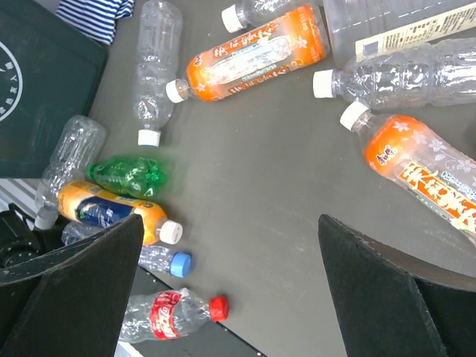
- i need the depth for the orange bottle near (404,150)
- 10.8 inches.
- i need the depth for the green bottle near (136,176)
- 16.0 inches.
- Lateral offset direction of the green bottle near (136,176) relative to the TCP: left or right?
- Left.
